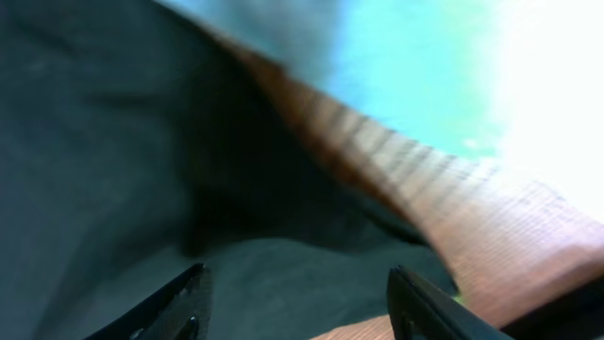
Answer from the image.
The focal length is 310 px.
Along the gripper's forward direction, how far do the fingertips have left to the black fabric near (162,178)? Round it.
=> The black fabric near (162,178) is 5 centimetres ahead.
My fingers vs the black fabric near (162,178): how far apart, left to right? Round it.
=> 6 centimetres to the left to line up with the black fabric near (162,178).
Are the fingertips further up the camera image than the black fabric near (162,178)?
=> No.
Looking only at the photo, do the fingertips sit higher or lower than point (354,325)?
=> In the photo, the fingertips appear higher than point (354,325).
